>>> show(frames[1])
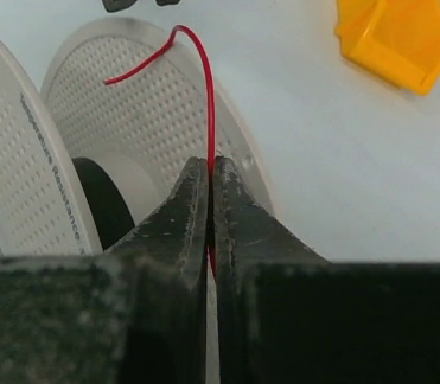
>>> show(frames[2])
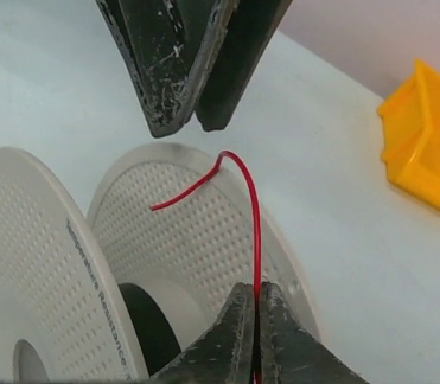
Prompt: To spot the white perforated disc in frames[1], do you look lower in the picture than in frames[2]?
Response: no

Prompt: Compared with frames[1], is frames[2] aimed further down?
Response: no

